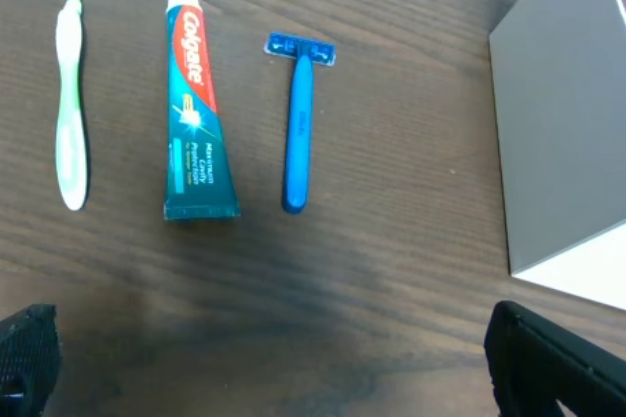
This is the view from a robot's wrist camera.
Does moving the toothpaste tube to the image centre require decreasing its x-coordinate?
no
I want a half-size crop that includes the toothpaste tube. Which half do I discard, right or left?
right
